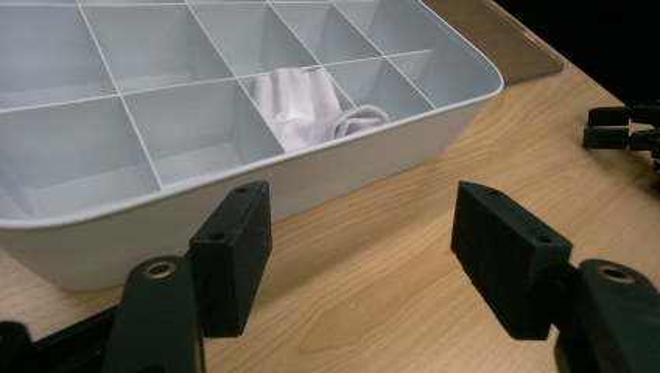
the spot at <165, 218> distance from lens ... 18 centimeters.
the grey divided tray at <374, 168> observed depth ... 28 centimeters.
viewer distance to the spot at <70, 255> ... 16 centimeters.
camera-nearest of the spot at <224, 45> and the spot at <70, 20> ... The spot at <70, 20>.
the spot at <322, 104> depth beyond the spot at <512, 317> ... 22 centimeters.
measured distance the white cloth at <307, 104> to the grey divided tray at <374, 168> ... 8 centimeters.
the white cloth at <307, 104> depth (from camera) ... 30 centimeters.
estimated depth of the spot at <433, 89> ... 36 centimeters.
